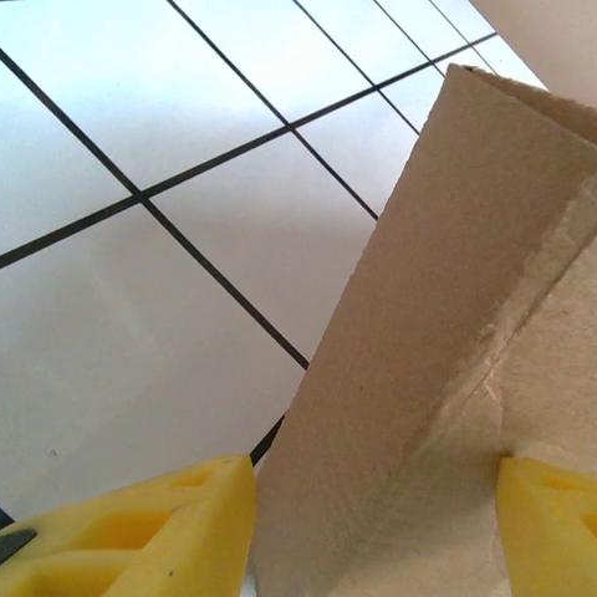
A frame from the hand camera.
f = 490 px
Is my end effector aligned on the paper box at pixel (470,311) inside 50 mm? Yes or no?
Yes.

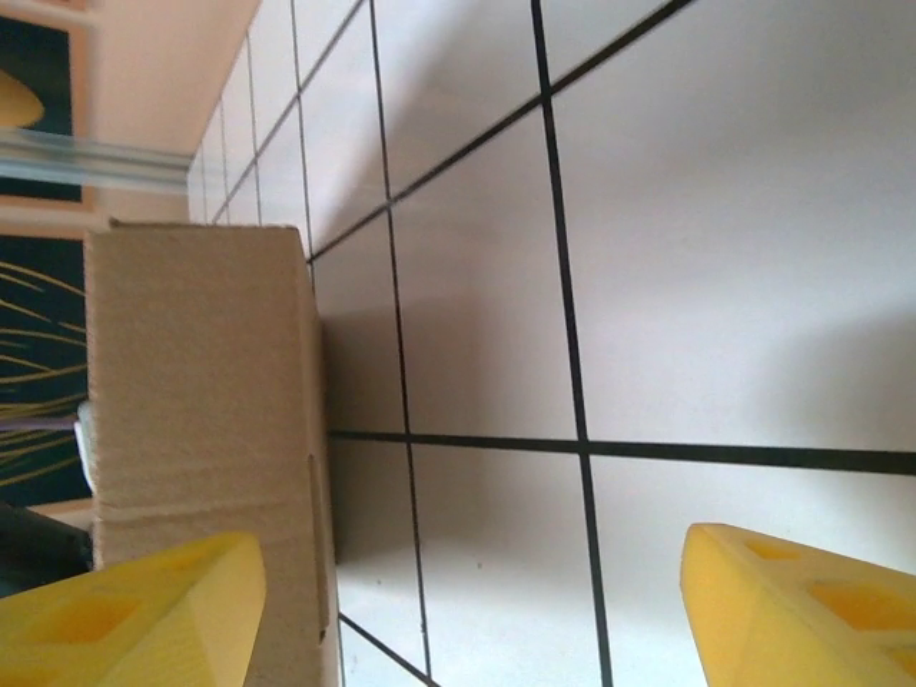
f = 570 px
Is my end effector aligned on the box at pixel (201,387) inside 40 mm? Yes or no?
No.

